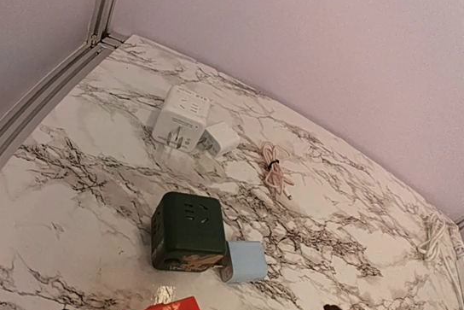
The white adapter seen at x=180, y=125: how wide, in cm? 5.5
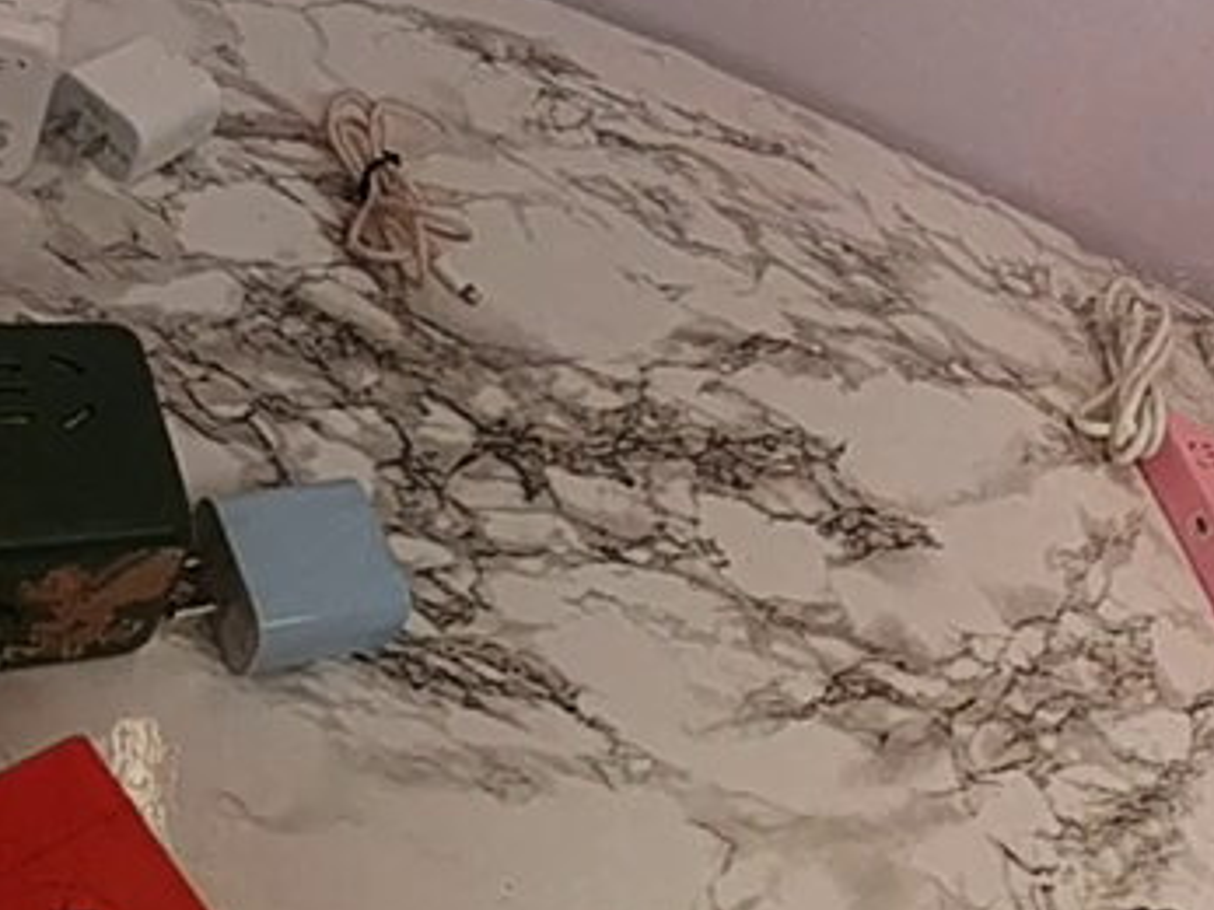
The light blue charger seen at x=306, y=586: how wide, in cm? 4.7
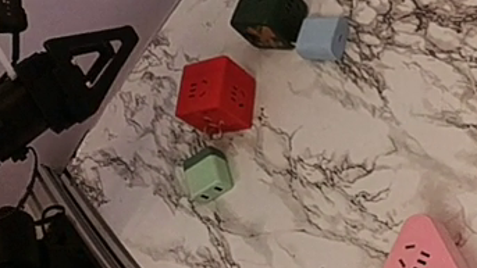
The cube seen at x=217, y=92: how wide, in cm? 7.7
